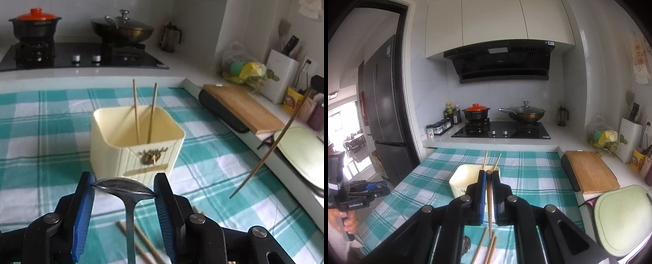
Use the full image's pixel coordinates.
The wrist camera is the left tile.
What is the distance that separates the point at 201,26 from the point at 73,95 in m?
0.820

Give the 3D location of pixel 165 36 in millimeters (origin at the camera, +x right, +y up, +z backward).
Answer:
(38, 602, -1254)

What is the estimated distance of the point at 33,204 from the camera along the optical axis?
0.322 metres

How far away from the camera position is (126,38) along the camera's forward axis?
0.879 metres

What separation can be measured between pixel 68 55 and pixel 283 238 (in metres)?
1.028

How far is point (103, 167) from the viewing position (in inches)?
14.72

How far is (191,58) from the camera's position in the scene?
119.3cm

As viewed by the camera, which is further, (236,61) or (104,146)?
(236,61)

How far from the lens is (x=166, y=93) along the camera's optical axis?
852 mm

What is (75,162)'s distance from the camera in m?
0.439

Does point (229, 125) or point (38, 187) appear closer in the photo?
point (38, 187)

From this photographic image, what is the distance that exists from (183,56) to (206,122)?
26.32 inches

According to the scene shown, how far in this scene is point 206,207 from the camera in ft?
1.425

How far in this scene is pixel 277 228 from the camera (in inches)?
16.35

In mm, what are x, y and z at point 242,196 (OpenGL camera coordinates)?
(207, -158, -486)

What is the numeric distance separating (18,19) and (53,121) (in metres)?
0.542

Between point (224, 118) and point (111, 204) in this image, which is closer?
point (111, 204)
